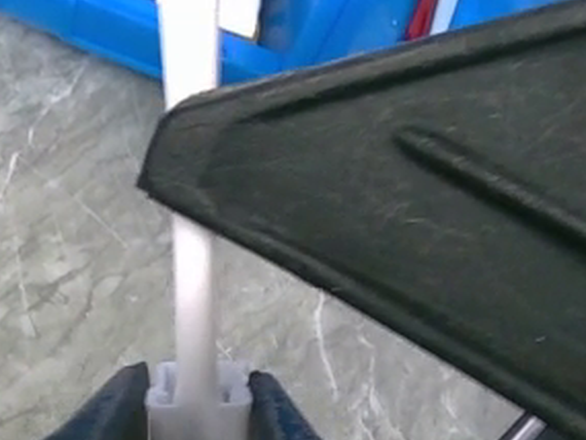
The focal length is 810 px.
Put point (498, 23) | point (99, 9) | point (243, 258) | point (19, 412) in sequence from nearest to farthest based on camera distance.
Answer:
point (498, 23)
point (19, 412)
point (99, 9)
point (243, 258)

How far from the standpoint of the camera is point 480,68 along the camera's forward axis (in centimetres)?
10.9

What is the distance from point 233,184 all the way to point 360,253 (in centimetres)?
2.0

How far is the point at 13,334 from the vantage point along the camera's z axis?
0.34 meters

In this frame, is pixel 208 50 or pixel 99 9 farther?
pixel 99 9

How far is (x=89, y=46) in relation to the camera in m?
0.38

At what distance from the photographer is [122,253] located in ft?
1.25

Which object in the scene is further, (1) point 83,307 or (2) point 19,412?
(1) point 83,307

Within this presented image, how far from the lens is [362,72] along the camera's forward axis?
108 mm

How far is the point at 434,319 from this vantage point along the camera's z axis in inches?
4.36

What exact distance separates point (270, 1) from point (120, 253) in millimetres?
151

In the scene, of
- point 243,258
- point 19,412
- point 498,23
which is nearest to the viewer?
point 498,23

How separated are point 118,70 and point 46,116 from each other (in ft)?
0.16

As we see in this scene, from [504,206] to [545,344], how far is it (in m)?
0.02

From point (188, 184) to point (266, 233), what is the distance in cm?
1.3

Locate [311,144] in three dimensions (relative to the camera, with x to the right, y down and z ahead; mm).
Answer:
(2, -10, 110)

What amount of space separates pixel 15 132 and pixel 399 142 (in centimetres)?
30.8

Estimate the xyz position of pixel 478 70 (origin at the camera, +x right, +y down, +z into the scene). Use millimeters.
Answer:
(24, -19, 109)

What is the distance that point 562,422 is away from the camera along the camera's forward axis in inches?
4.11

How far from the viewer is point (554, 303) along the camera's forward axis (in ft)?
0.37

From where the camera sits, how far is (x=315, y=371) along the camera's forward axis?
40.9 centimetres

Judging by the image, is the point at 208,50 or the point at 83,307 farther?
the point at 83,307

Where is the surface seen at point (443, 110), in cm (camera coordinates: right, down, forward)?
(2.0, -1.4, 11.0)
